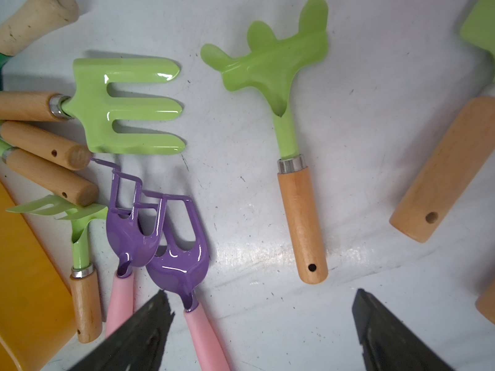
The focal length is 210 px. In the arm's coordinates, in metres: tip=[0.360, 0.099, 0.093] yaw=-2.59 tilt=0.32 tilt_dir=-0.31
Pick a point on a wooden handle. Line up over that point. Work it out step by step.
Wooden handle: pixel (301, 212)
Going straight down, the gripper lands at: (285, 229)
Offset right in the image: about 0.013 m
Offset up in the image: about 0.023 m
Image right, in the arm's axes = (cos(yaw), sin(yaw)) = (cos(-2.59), sin(-2.59)) = (-0.852, -0.524)
Image up, in the arm's axes = (-sin(yaw), cos(yaw)) = (0.524, -0.852)
Move = offset right * image right + offset up * image up = 0.013 * (-0.852, -0.524) + 0.023 * (0.524, -0.852) = (0.001, -0.026) m
Target = tip + move = (0.360, 0.099) + (0.001, -0.026) = (0.361, 0.073) m
Distance to move = sqrt(0.001^2 + (-0.026)^2) = 0.026 m
Lined up already (within 0.02 m)? 0.026 >= 0.02, so no
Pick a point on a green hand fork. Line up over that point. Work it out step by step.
Green hand fork: pixel (123, 105)
Going straight down, the gripper lands at: (285, 229)
Offset right in the image: about -0.132 m
Offset up in the image: about 0.092 m
Image right, in the arm's axes = (cos(yaw), sin(yaw)) = (cos(-2.59), sin(-2.59)) = (-0.852, -0.524)
Image up, in the arm's axes = (-sin(yaw), cos(yaw)) = (0.524, -0.852)
Move = offset right * image right + offset up * image up = -0.132 * (-0.852, -0.524) + 0.092 * (0.524, -0.852) = (0.161, -0.009) m
Target = tip + move = (0.360, 0.099) + (0.161, -0.009) = (0.521, 0.090) m
Distance to move = sqrt(0.161^2 + (-0.009)^2) = 0.161 m
Lined up already (within 0.02 m)? 0.161 >= 0.02, so no
